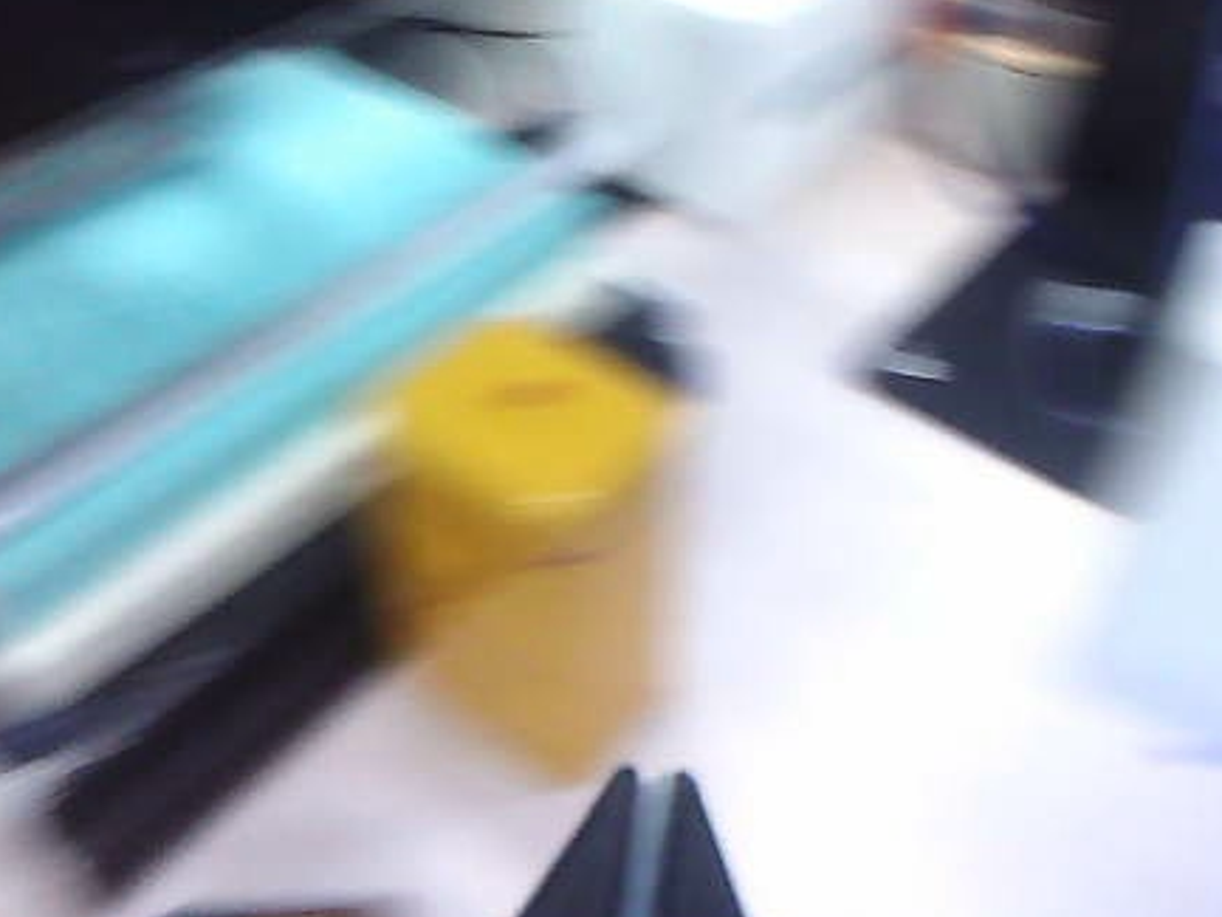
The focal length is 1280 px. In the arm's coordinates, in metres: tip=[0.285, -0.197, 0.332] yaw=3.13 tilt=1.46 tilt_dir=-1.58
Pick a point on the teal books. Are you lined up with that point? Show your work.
Teal books: at (193, 280)
Spot straight below the gripper: below the image
Error right in the image: about -0.208 m
Error up in the image: about 0.320 m
Image right, in the arm's axes = (cos(yaw), sin(yaw)) = (cos(3.13), sin(3.13)) = (-1.000, 0.012)
Image up, in the arm's axes = (-sin(yaw), cos(yaw)) = (-0.012, -1.000)
Move = error right * image right + error up * image up = -0.208 * (-1.000, 0.012) + 0.320 * (-0.012, -1.000) = (0.204, -0.322) m
New position = tip + move = (0.285, -0.197) + (0.204, -0.322) = (0.489, -0.519) m
Distance to move = sqrt(0.204^2 + (-0.322)^2) = 0.381 m
Lined up (within 0.02 m)? 0.381 >= 0.02, so no
